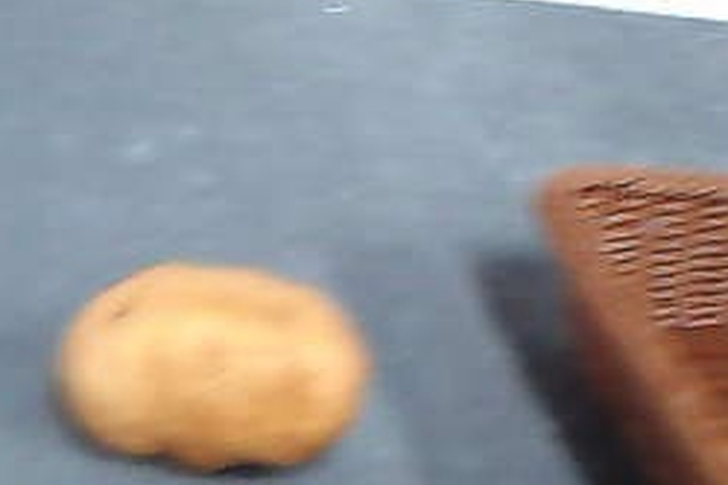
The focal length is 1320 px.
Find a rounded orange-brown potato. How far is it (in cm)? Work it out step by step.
Position in the image: (200, 366)
Edges: (60, 356), (366, 378)
Span in pixels = sqrt((366 - 60)^2 + (378 - 356)^2) = 307 px
Real span: about 9.4 cm
Distance = focal length * real span / span in pixels = 1320 * 9.4 / 307 = 40.4 cm
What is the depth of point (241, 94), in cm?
64.3
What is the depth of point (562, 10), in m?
0.843
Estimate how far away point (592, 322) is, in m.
0.458
